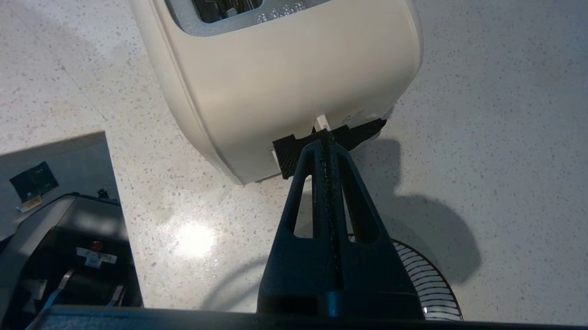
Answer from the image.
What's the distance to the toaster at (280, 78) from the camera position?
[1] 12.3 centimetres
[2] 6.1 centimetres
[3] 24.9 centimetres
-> 1
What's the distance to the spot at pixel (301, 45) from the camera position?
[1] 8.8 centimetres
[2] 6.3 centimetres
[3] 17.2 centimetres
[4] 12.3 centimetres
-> 4
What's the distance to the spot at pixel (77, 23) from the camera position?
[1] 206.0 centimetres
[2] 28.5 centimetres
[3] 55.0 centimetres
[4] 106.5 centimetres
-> 2
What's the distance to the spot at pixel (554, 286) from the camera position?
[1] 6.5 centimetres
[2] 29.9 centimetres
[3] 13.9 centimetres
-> 2
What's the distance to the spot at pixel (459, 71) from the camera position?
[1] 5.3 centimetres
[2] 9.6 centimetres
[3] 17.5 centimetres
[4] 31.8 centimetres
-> 4
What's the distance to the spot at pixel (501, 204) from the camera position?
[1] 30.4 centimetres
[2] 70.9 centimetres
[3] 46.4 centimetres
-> 1
